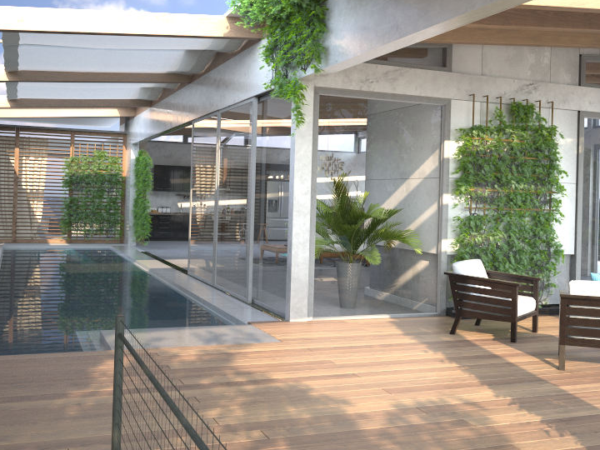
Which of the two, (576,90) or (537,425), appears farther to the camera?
(576,90)

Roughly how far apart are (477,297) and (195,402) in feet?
12.0

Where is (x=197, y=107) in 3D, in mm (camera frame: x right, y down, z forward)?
(-1757, -2018, 12690)

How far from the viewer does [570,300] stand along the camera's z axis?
242 inches

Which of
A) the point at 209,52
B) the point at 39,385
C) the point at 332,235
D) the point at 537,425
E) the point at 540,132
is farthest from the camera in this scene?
the point at 209,52

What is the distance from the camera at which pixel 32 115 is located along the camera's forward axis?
18.6 meters

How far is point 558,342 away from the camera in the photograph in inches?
269

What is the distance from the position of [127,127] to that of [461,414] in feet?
56.8

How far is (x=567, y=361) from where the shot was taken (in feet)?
21.6

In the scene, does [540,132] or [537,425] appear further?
[540,132]

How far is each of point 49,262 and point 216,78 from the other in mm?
6137

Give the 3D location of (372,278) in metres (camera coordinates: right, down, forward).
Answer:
(0.85, 0.63, 8.71)

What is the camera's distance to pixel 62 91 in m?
15.3

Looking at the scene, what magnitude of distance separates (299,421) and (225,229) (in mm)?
6496

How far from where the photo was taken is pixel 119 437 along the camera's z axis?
2762mm

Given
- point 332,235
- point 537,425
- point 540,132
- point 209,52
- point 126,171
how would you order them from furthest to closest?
point 126,171 → point 209,52 → point 540,132 → point 332,235 → point 537,425

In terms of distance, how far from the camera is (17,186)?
19872 millimetres

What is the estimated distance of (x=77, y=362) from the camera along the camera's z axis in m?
6.09

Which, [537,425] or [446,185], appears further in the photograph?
[446,185]

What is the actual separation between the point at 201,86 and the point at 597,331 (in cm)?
825

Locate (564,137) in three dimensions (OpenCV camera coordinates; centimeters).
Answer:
(336, -111, 928)

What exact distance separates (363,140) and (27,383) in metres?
4.70

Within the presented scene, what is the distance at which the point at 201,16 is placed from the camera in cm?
909
